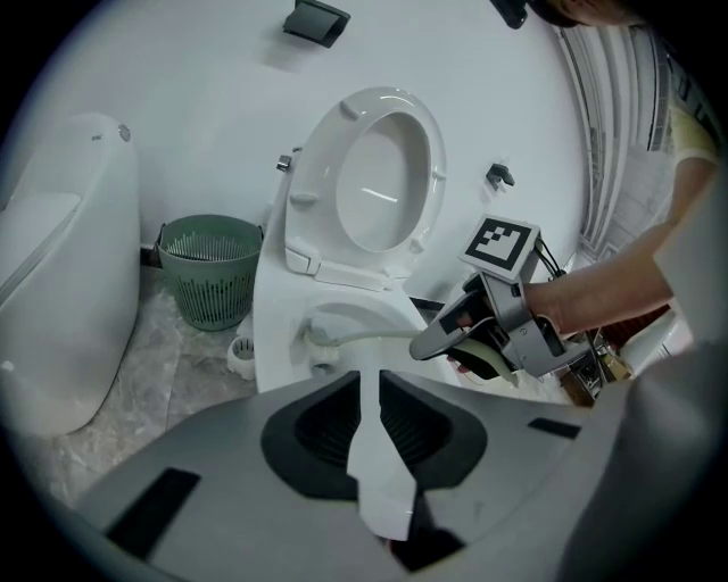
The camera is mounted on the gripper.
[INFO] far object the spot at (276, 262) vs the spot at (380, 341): the spot at (380, 341)
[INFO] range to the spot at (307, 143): 9.0 inches
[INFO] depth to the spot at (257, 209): 22.3 inches
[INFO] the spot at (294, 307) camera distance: 10.2 inches
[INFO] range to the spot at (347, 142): 9.8 inches
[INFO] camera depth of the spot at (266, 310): 8.8 inches
